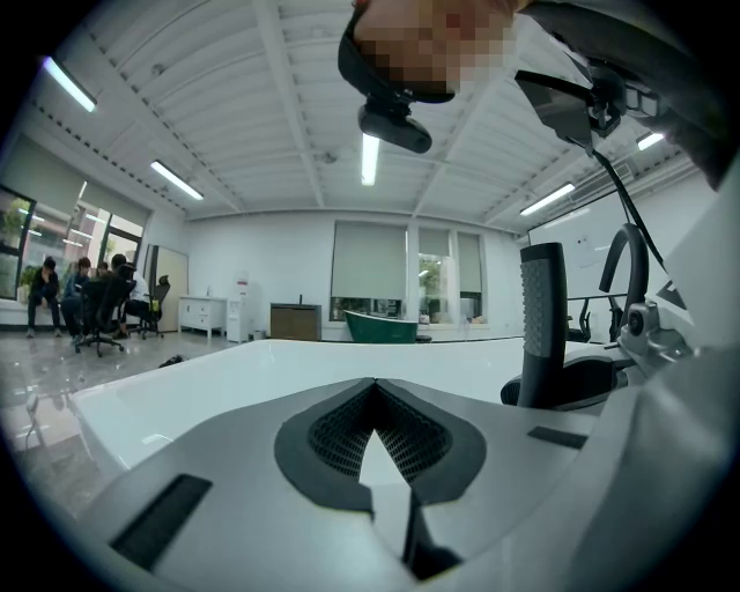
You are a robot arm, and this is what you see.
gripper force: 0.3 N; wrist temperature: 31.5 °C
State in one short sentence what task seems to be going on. Someone seems to be handling a gripper device over a white surface, but the exact task isn't clear.
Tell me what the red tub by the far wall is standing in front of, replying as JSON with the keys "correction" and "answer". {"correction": "The tub by the far wall is green, not red.", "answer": "It is in front of a window with a pale blind."}
Guess how far the green tub @ x=389, y=331 is from the lens. 8.6ft
Along the viewing direction, how far away is pixel x=357, y=244? 11.5ft
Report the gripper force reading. 0.3 N
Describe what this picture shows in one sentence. A fisheye view over a grey and black gripper-like device shows a glossy white surface in a bright room, with a few people sitting on the left near the windows and a green tub by the far wall.
I'm checking: the ceiling strip light @ x=371, y=156 further than 4.1ft from the camera? Write 1 for yes and 0 for no. 1
Is pixel x=466, y=200 more remote from the camera than pixel x=437, y=220? Write 1 for yes and 0 for no. 0
